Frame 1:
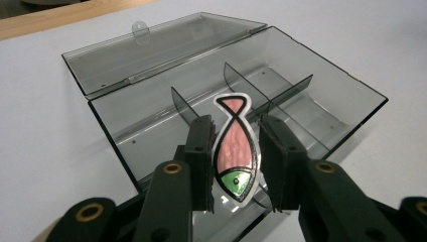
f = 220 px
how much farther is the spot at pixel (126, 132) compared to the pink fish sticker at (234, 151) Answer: 8.7 cm farther.
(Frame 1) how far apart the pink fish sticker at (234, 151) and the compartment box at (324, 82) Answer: approx 15.1 cm
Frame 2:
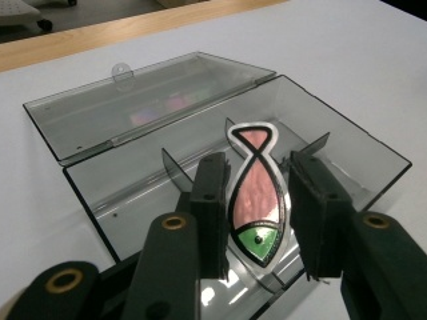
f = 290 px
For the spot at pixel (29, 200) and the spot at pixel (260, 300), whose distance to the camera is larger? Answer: The farther one is the spot at pixel (29, 200).
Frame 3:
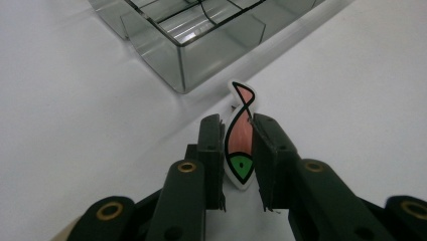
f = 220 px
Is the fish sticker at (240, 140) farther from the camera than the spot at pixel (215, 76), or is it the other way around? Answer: Farther: the spot at pixel (215, 76)
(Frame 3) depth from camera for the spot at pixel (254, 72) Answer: Looks like 14.6 cm.
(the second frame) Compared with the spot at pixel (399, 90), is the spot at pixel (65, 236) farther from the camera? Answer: no
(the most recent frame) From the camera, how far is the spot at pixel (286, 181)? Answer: Somewhere near 7.1 cm.
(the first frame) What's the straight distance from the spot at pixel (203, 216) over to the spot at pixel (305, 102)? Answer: ~14.6 cm
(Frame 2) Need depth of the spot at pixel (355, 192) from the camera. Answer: Roughly 21.9 cm from the viewpoint.
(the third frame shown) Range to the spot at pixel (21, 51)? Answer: It's roughly 14.8 cm from the lens.
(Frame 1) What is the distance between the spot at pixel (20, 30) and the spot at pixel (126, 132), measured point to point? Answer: Around 25.4 cm, point to point.
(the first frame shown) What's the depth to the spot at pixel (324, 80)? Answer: Estimated at 19.9 cm.
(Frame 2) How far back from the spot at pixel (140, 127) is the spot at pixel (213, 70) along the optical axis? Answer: My estimate is 12.8 cm.
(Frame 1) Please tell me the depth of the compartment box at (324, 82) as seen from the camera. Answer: About 20.0 cm from the camera.
